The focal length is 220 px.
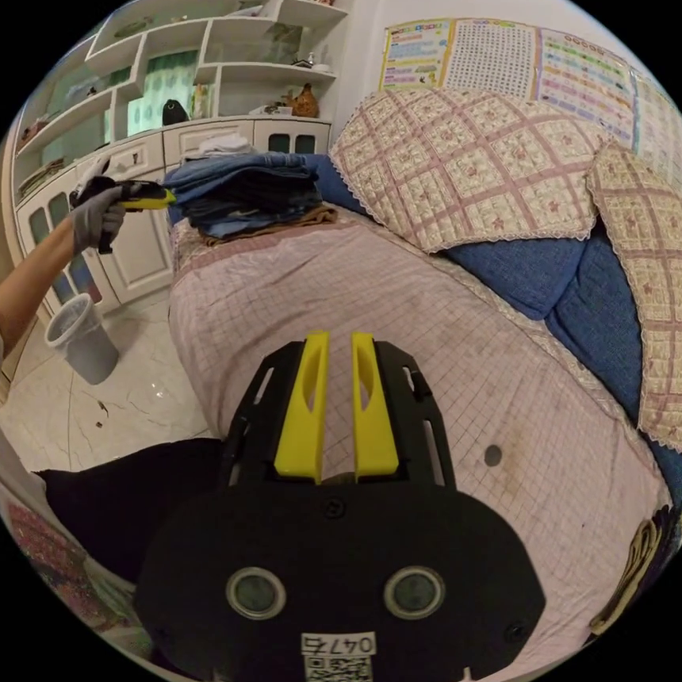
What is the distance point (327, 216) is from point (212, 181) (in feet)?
1.481

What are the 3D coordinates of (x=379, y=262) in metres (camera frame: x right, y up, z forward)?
(0.113, 0.233, 0.630)

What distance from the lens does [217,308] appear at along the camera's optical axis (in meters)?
0.423

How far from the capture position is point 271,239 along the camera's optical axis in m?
0.644

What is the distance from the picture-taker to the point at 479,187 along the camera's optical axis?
0.552 meters

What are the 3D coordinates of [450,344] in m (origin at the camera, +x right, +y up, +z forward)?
(0.228, -0.008, 0.433)

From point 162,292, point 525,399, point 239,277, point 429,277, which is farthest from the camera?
point 162,292

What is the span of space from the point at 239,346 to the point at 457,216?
0.753m

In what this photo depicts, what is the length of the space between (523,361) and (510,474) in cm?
28.3

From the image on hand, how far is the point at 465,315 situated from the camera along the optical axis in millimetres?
511

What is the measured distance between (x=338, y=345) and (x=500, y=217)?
66.4 cm

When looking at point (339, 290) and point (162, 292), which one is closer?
point (339, 290)

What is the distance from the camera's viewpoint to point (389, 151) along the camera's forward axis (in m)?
0.730

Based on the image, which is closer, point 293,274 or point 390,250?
point 293,274

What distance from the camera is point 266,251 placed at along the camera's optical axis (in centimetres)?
58.8

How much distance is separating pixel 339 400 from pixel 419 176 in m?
0.841

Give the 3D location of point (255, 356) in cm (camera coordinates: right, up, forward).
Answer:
(-14.0, -2.5, 35.1)

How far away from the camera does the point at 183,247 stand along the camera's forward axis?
23.75 inches

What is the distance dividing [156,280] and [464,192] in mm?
2070

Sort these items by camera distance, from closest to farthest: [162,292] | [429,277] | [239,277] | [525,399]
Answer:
1. [525,399]
2. [239,277]
3. [429,277]
4. [162,292]

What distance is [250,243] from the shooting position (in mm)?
614

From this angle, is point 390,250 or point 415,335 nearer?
point 415,335

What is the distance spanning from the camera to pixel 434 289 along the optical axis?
577 mm
